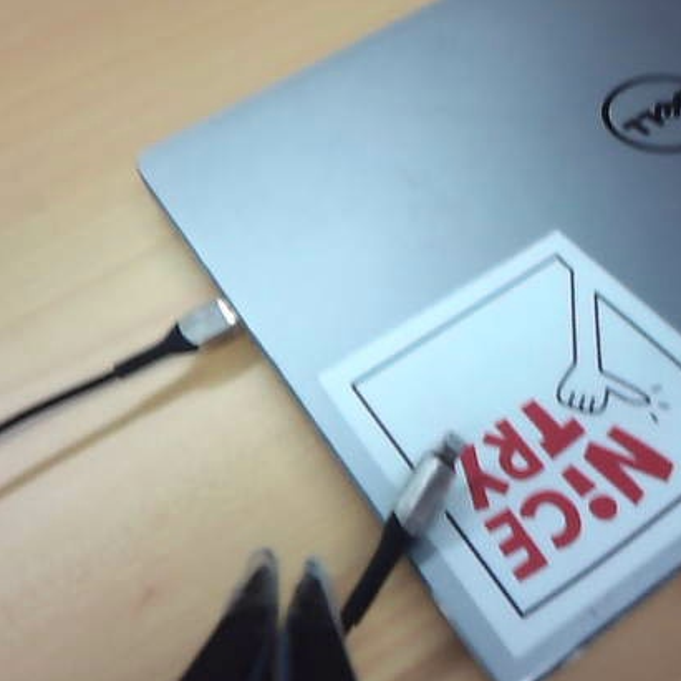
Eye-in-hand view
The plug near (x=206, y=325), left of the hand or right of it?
Left

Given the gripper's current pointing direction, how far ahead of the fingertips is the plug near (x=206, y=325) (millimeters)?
146 millimetres

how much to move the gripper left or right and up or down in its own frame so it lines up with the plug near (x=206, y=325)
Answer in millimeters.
41 millimetres to the left / 51 millimetres down

